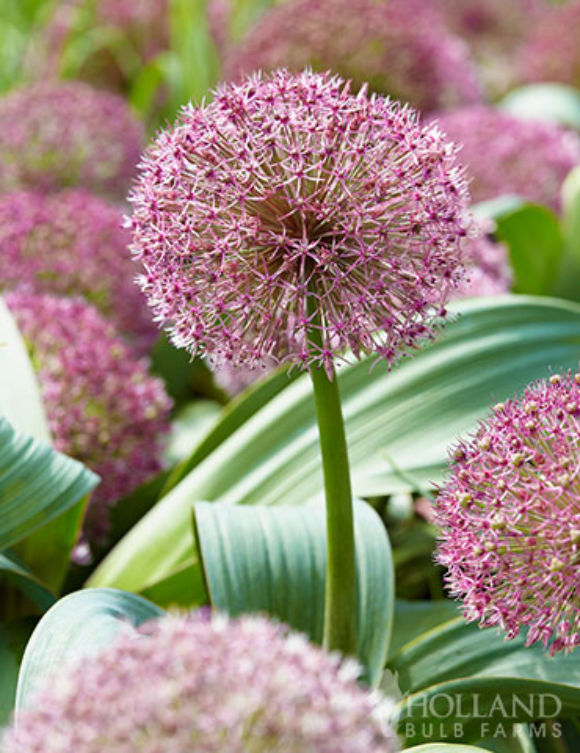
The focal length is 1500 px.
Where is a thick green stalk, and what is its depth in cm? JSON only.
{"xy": [336, 515], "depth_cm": 43.4}
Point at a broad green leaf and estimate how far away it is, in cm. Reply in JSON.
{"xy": [295, 570], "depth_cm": 49.2}
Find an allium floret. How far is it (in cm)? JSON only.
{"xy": [300, 225], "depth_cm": 42.0}
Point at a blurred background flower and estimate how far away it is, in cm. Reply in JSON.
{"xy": [93, 396], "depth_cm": 60.0}
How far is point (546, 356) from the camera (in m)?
0.57
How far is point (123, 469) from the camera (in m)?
0.59
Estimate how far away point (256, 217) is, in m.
0.42
